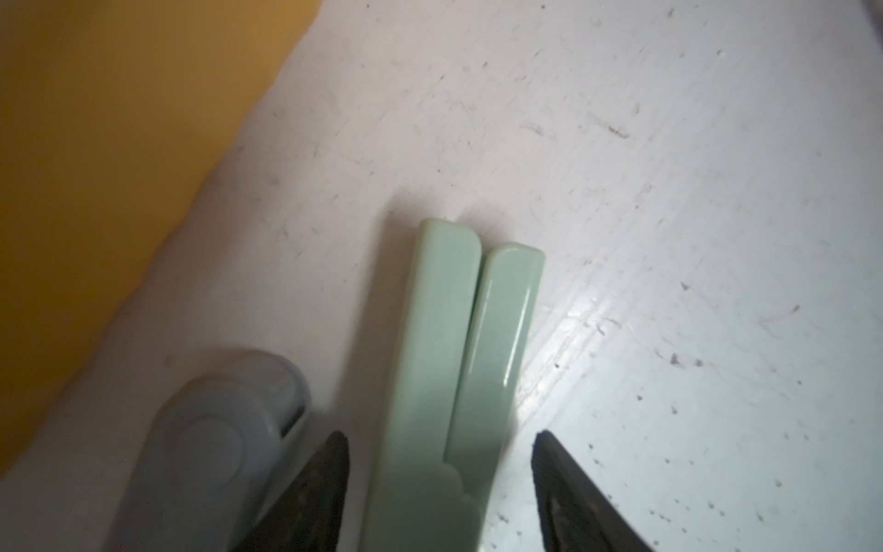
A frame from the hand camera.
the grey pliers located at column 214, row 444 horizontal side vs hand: left
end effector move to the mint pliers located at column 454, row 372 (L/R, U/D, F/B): right by 0.1 inches, up by 1.1 inches, back by 0.0 inches
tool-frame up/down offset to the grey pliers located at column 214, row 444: up by 0.8 inches
